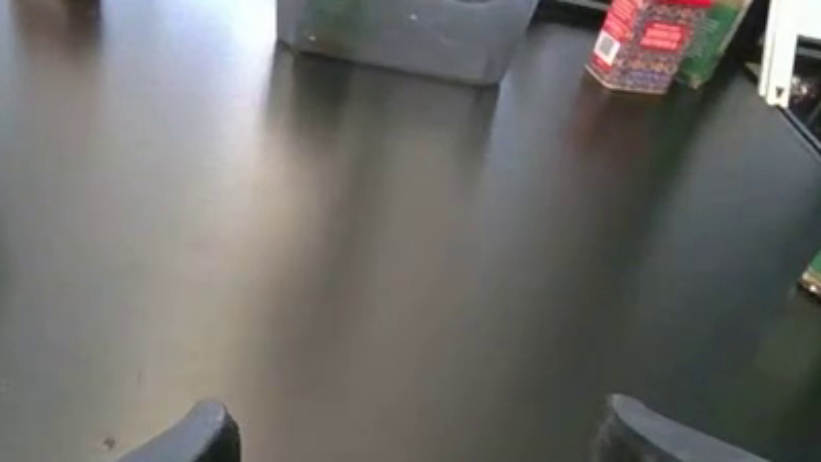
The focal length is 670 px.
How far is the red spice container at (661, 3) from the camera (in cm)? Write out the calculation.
True span: about 8.0 cm
Opposite edges: (606, 17), (684, 48)
Span in pixels = sqrt((684 - 606)^2 + (48 - 17)^2) = 84 px
Distance = focal length * true span / span in pixels = 670 * 8.0 / 84 = 63.8 cm
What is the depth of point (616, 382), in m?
0.34
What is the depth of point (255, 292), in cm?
34.0
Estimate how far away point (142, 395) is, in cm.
28.0
